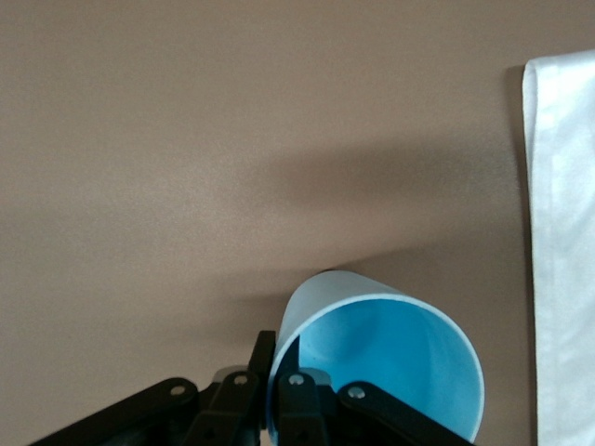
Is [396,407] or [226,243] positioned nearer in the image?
[396,407]

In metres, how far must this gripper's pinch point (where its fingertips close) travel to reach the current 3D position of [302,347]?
0.04

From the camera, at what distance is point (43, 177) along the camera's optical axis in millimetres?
204

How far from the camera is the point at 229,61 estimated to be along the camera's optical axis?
19.3cm

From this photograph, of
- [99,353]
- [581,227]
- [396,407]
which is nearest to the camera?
[396,407]

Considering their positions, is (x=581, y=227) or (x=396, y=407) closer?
(x=396, y=407)

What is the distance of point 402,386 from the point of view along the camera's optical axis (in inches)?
6.79

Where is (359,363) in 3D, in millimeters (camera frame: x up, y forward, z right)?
(-75, 198, 32)

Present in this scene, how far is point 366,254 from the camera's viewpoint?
0.20 m

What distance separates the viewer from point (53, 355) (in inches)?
8.41

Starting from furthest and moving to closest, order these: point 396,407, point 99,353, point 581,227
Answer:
point 99,353 → point 581,227 → point 396,407

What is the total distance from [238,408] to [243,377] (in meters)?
0.02

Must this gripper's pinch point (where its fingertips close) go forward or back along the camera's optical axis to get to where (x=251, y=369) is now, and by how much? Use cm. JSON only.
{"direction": "back", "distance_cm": 3.7}

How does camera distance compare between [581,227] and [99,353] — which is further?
[99,353]

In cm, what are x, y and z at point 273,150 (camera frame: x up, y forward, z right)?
(4.2, 19.6, -1.5)

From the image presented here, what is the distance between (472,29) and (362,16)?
0.06 metres

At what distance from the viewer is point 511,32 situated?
18.5 centimetres

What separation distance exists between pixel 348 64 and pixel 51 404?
0.26 meters

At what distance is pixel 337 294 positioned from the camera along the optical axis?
135 mm

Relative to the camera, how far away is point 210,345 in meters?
0.21

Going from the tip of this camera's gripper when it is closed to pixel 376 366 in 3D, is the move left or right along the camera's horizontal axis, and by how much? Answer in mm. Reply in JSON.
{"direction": "right", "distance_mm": 51}

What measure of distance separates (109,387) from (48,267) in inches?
3.15

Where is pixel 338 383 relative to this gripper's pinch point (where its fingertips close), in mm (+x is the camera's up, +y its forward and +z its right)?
(-22, 28, 31)

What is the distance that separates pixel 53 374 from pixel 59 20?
0.20m

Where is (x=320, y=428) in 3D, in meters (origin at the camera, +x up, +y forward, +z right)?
(-0.050, 0.088, 0.005)

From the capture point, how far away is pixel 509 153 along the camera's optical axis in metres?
0.19

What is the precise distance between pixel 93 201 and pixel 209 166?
0.07m
